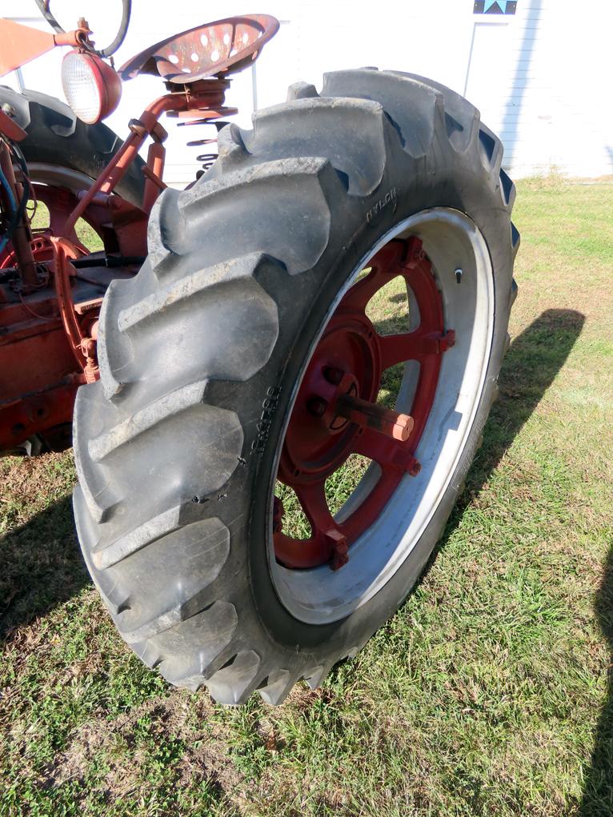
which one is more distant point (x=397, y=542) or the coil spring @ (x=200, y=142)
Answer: coil spring @ (x=200, y=142)
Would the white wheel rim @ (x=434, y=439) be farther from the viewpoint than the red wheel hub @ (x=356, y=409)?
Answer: Yes.
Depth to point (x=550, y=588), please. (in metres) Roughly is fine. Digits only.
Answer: 1.8
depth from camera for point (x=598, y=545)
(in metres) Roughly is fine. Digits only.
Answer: 1.9
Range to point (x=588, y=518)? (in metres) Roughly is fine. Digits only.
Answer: 2.0
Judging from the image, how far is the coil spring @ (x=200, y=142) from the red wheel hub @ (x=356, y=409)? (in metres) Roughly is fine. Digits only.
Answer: 1.0
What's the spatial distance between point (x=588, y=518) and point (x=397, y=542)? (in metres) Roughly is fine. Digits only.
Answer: 0.6
